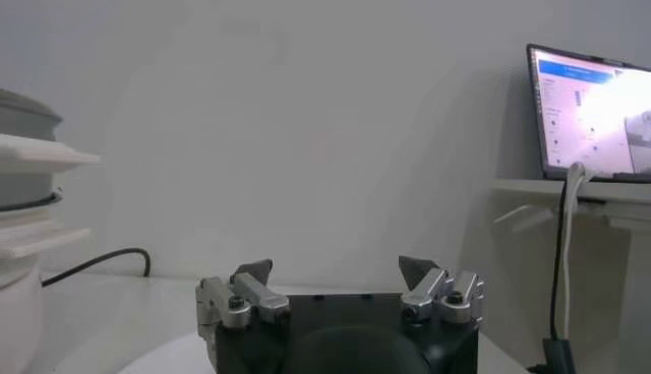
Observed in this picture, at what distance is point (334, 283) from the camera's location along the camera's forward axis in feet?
1.92

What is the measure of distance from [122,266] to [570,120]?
786mm

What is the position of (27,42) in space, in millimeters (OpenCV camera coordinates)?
(-446, -224, 495)

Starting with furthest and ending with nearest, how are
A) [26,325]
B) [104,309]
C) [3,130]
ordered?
[104,309]
[26,325]
[3,130]

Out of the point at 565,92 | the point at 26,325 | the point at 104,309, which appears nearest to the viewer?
the point at 26,325

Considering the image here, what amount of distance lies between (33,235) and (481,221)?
64.0 cm

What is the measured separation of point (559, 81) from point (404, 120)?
0.29m

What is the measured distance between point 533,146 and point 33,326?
0.77m

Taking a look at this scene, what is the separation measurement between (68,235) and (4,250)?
0.163ft

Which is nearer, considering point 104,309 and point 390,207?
point 104,309

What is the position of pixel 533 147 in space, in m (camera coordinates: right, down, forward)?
(0.402, -0.088, 0.650)

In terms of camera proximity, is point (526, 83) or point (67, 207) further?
point (526, 83)

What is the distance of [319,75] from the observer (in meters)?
0.57

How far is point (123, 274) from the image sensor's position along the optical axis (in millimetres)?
531

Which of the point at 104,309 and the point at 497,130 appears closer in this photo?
the point at 104,309

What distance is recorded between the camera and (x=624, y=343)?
0.46m

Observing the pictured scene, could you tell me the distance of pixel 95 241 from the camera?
520 mm

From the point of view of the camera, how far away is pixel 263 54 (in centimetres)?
54.9

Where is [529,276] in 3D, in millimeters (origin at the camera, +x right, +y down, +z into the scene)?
(400, 167, 659)

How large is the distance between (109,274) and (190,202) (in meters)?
0.17

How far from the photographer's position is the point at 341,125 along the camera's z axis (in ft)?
1.89

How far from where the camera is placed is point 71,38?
0.50 meters

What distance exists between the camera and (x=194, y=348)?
0.32m
